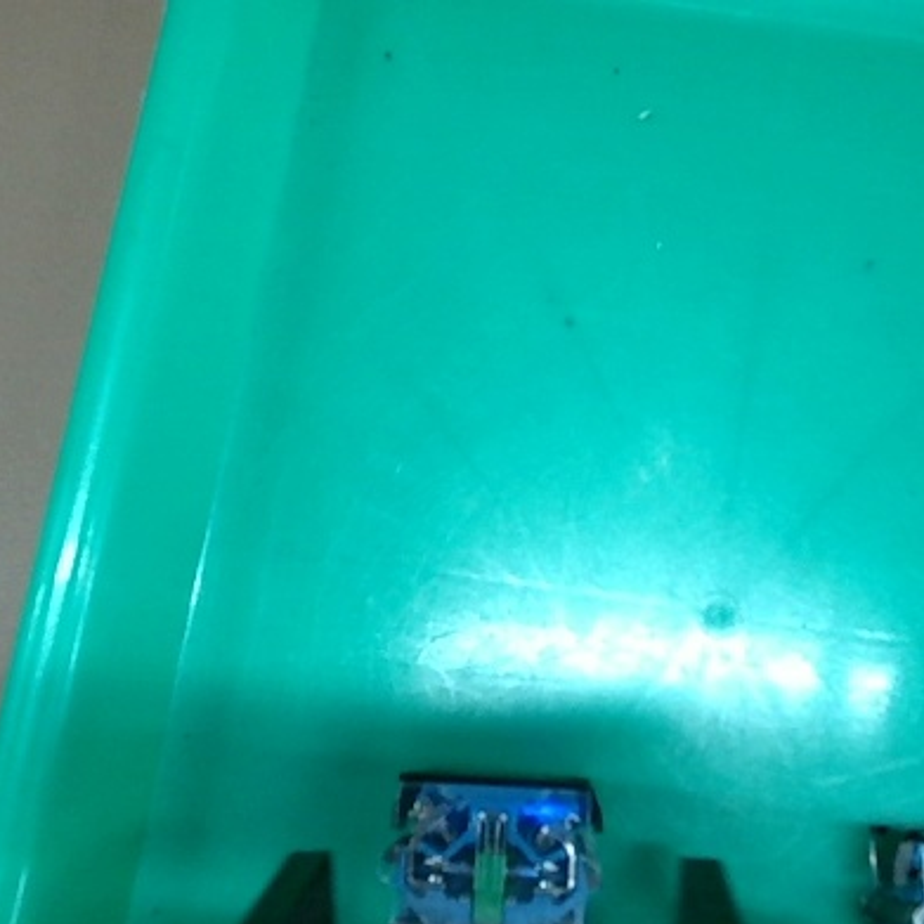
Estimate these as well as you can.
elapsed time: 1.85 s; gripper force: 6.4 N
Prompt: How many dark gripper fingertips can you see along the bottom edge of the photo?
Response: Two.

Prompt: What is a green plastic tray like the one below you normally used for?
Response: Holding or carrying items.

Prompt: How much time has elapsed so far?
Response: 1.85 s.

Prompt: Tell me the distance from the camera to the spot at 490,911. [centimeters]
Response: 14.7 centimetres

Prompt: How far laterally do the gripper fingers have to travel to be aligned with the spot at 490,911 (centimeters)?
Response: left 0.2 centimetres

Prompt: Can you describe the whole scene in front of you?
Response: I'm looking down at a shiny green plastic surface with a raised edge on the left and a bright patch of glare near the middle. A blue object with metallic parts sits at the bottom between two dark fingertips, and part of another object shows at the lower right. A strip of plain greyish-brown surface is visible at the far left.

